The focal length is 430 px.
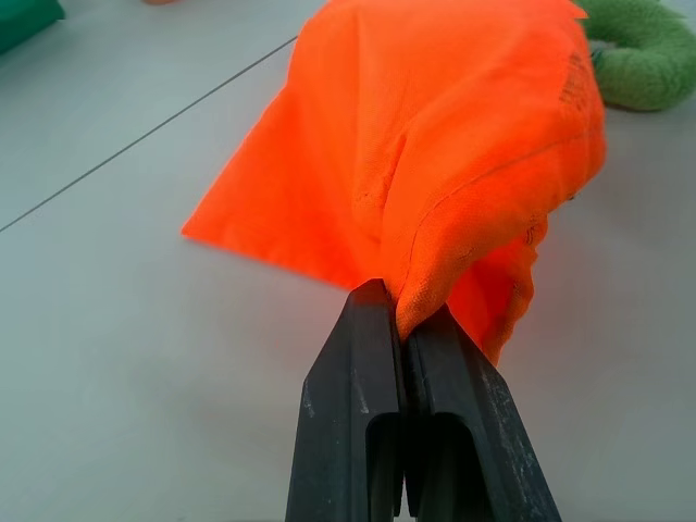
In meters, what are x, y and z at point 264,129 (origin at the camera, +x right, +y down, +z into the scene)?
(-0.038, -0.060, 0.192)

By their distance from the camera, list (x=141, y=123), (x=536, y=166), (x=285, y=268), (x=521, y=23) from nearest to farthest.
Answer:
(x=536, y=166)
(x=521, y=23)
(x=285, y=268)
(x=141, y=123)

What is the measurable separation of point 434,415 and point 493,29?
9.4 centimetres

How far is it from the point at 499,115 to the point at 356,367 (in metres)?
0.056

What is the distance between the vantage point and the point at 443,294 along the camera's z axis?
73 mm

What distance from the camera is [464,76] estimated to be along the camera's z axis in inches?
3.87

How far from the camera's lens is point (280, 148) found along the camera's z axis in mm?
185

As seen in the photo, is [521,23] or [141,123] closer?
[521,23]

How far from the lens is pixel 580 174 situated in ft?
0.277

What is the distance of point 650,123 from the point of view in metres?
0.182

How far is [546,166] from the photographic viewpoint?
3.07 inches

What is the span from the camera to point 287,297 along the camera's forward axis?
15.7 centimetres

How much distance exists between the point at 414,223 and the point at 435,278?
12 millimetres

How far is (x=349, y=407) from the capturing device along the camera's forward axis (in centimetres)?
6.1

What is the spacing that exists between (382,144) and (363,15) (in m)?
0.058

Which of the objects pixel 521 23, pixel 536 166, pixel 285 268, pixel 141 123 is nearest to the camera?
pixel 536 166

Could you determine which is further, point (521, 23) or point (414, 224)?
point (521, 23)

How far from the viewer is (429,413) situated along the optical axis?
2.41 inches

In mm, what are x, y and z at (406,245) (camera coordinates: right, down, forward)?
(10, -3, 78)

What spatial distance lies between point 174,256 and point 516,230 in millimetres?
143

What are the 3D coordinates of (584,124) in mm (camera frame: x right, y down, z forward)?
(47, -28, 86)

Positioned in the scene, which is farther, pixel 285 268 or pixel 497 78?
pixel 285 268

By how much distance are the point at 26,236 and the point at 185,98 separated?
0.109 metres
